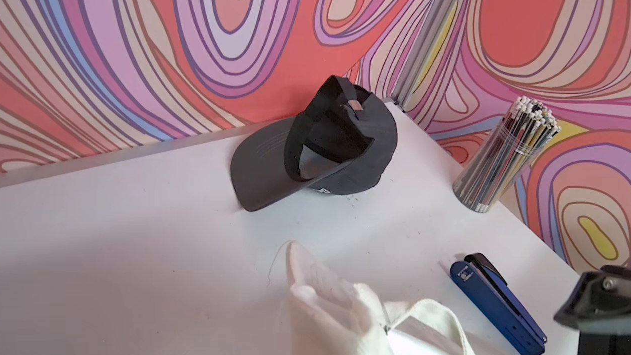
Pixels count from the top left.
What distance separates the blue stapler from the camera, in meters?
Approximately 0.474 m.
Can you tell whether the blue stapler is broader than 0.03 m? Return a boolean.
True
